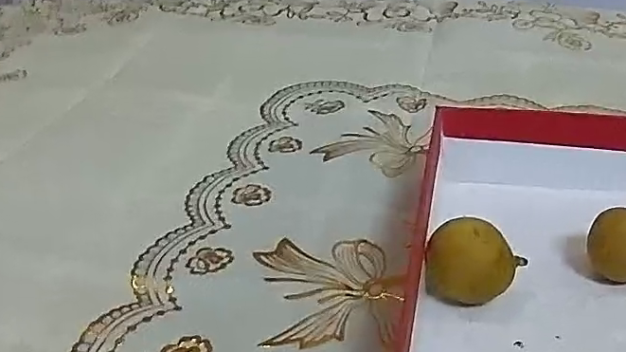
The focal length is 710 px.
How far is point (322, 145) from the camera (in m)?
0.358
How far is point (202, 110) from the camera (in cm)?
40.4
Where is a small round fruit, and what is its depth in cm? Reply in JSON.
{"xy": [624, 240], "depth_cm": 22.8}
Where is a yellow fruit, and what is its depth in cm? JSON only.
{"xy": [472, 267], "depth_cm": 22.2}
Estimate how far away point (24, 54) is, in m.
0.527
